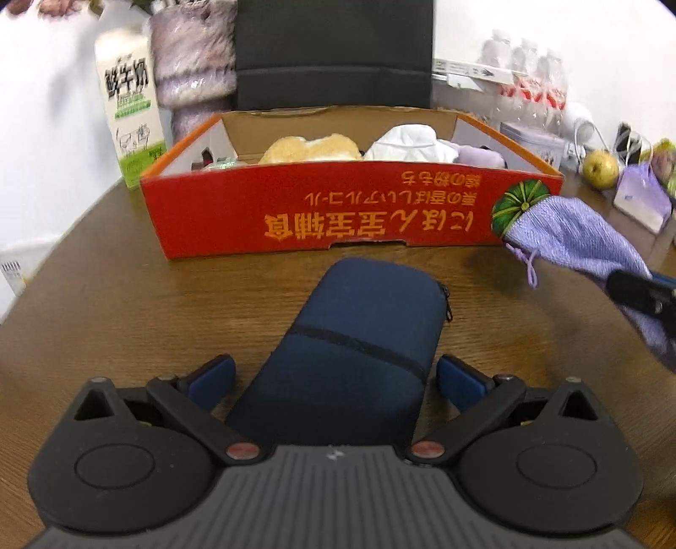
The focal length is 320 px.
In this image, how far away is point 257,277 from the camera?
0.215 metres

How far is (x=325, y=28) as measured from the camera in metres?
0.303

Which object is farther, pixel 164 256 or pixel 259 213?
pixel 164 256

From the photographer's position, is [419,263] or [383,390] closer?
[383,390]

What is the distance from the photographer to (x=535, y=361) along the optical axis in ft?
0.519

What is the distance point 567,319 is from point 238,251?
0.824 feet

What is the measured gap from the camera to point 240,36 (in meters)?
0.299

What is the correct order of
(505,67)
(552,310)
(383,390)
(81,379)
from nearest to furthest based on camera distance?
1. (383,390)
2. (81,379)
3. (552,310)
4. (505,67)

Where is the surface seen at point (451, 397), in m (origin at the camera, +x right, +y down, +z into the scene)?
(0.049, 0.049, 0.122)

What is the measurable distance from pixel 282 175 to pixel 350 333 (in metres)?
0.110

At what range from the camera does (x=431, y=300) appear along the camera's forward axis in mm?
163

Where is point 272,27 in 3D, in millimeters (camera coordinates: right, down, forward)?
(-80, -321, 296)

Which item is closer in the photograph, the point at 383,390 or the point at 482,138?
the point at 383,390

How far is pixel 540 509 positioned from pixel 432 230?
0.701 feet

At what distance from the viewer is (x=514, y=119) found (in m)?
0.433

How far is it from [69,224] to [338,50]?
71.8cm

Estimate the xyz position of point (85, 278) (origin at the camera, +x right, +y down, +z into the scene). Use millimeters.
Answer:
(-226, -3, 218)

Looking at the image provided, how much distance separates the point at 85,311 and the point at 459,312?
10.81 inches

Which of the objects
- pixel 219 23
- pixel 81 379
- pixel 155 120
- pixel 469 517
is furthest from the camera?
pixel 155 120

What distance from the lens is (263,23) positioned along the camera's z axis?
291 millimetres

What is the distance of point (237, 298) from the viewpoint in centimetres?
20.0

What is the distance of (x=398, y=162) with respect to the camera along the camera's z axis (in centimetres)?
18.9

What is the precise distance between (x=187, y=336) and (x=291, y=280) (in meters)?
0.079
